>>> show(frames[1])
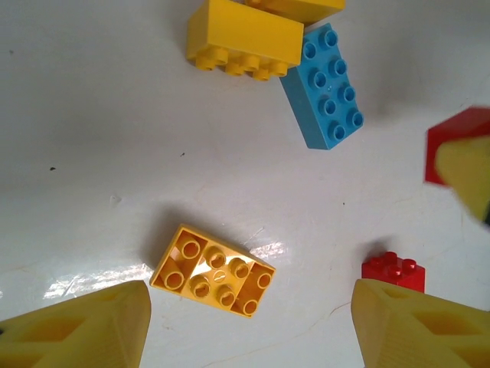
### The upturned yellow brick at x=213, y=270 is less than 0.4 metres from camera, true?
yes

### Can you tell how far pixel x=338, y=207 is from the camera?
around 0.213 metres

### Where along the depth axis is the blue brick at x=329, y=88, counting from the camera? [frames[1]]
around 0.170 metres

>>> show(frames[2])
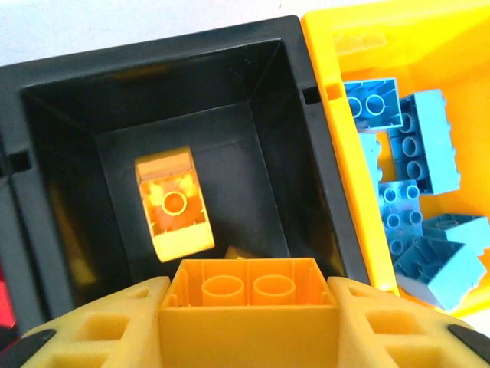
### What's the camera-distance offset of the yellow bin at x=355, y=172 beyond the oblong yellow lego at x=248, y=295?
around 0.039 metres

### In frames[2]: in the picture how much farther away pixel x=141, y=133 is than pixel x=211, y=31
around 0.065 metres

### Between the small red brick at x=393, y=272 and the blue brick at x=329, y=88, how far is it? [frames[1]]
around 0.138 metres

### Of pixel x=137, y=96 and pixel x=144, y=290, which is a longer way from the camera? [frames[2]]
pixel x=137, y=96

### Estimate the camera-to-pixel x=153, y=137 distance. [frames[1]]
around 0.149 metres

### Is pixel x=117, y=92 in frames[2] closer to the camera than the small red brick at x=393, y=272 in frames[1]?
yes

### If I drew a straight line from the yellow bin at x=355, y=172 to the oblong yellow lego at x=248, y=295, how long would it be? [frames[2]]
around 0.069 metres

